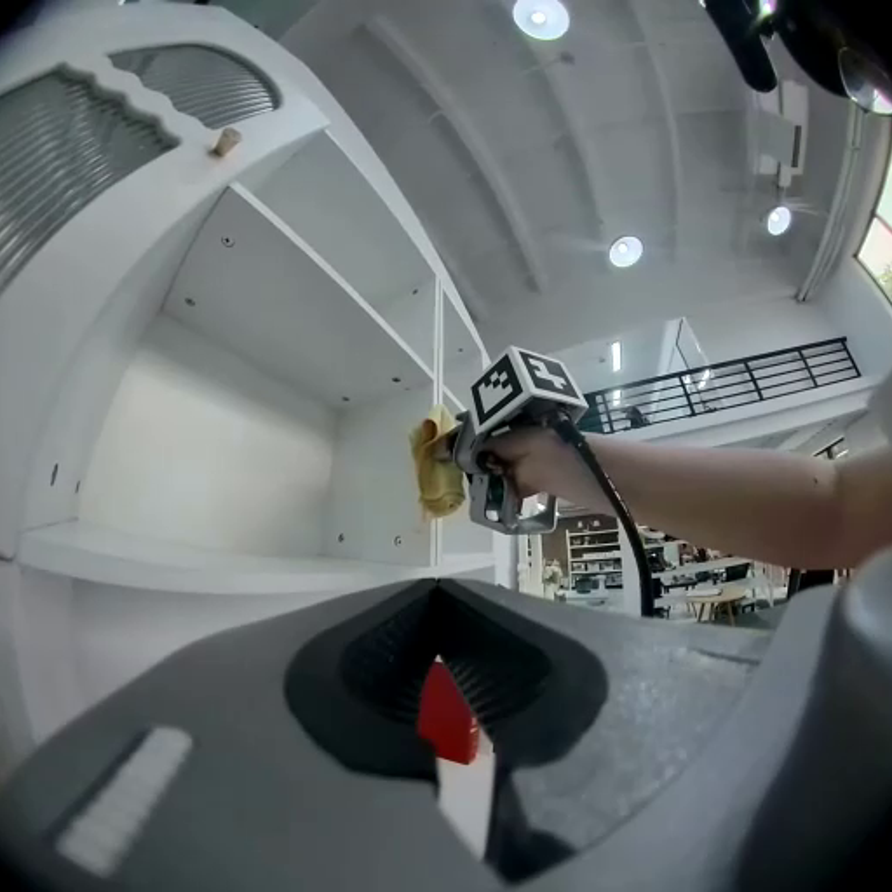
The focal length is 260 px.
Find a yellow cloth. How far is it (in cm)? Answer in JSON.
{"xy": [438, 478], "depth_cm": 34.4}
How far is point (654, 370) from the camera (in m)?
3.661
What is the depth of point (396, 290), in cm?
58.8
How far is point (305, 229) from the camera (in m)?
0.421
